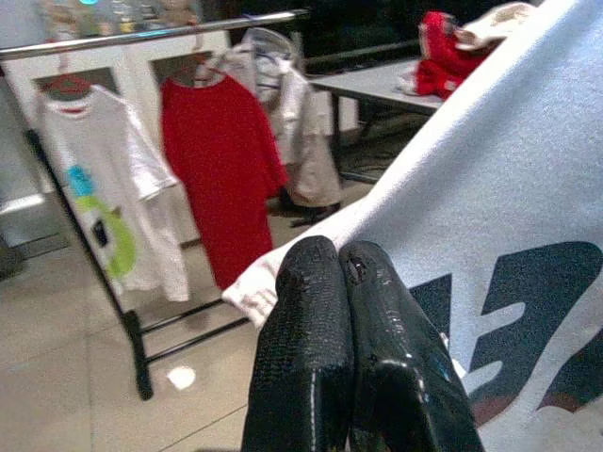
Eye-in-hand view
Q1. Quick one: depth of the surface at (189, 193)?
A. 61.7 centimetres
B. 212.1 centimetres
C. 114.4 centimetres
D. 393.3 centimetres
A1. C

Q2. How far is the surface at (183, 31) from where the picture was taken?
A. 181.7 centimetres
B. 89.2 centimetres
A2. B

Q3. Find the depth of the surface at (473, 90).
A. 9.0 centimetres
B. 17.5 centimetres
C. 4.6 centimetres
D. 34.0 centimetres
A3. A

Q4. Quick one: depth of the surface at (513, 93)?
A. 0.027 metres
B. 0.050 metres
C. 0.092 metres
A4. C

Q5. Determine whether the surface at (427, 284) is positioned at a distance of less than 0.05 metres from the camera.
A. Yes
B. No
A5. B

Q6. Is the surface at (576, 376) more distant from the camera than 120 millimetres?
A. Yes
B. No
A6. A

